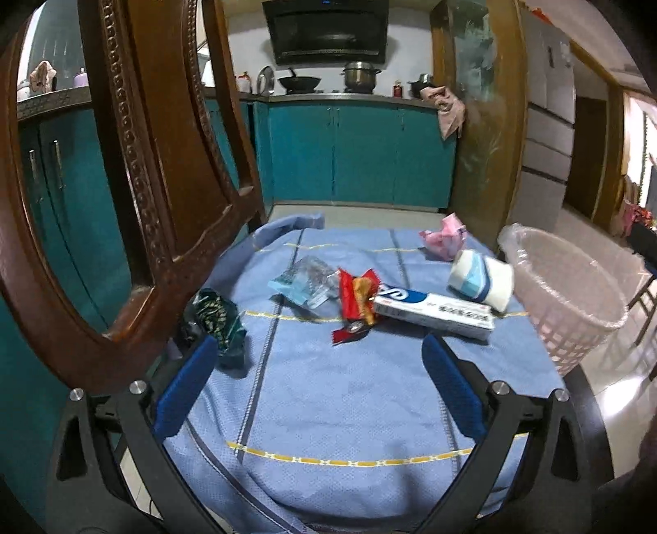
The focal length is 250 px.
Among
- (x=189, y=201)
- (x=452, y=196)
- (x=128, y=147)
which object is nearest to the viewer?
(x=128, y=147)

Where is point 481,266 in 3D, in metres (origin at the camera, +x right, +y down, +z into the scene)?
(0.210, 0.003, 0.276)

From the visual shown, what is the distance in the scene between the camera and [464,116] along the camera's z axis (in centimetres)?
122.3

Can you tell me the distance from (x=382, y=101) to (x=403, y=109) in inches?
5.45

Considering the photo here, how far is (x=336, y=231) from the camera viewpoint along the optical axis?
1.484 ft

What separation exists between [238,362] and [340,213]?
150.3 centimetres

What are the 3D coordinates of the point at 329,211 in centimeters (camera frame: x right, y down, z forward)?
(7.7, -35.6, 166.9)

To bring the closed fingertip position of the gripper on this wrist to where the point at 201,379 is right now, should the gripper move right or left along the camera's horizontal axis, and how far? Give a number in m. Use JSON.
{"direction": "left", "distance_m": 0.047}

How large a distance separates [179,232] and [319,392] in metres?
0.19

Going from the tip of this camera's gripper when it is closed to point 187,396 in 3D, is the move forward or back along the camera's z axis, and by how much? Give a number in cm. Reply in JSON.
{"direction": "back", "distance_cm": 5.7}

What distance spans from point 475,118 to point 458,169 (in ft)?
1.27

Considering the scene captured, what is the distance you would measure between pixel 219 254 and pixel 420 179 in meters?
1.61

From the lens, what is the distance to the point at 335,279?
254 millimetres

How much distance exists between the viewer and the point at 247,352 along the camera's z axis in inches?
9.18

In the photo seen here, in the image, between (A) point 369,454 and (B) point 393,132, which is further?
(B) point 393,132

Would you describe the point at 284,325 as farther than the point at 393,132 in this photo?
No

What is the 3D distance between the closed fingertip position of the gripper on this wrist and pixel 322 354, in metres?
0.11

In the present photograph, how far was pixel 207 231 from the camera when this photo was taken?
0.25 meters

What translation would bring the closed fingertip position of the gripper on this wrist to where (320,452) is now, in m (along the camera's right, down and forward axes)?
(0.002, 0.103, 0.017)

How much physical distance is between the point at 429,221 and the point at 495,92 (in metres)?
0.95

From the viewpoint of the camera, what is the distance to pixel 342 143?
1.49 metres

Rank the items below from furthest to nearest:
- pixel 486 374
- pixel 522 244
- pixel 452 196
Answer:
1. pixel 452 196
2. pixel 522 244
3. pixel 486 374

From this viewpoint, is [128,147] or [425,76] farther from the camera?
[425,76]

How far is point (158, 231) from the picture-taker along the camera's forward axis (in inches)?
6.97

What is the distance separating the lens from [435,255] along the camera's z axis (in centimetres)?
37.1

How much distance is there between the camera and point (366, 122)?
1388 mm

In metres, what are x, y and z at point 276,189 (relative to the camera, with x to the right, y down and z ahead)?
(-0.294, -0.531, 1.703)
